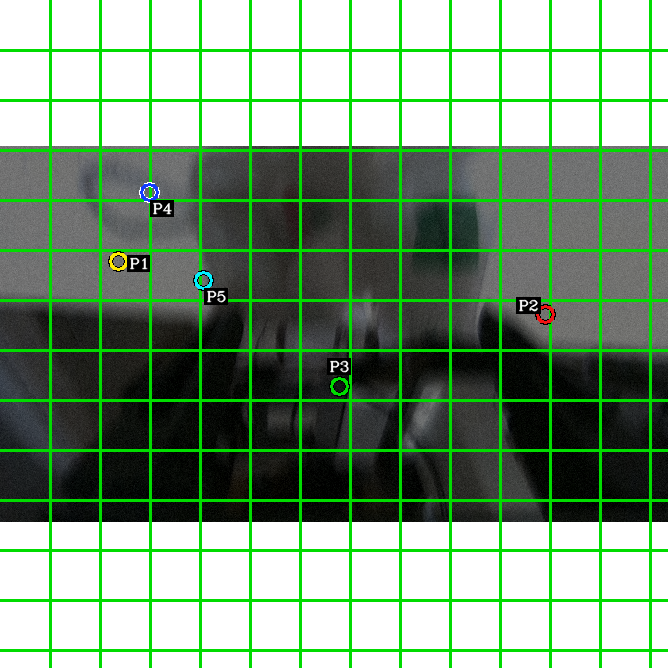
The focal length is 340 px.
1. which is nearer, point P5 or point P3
point P5
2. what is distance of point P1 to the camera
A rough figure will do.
162 mm
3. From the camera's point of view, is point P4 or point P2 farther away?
point P2
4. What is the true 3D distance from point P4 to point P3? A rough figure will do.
230 mm
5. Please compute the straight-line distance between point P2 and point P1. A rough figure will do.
238 mm
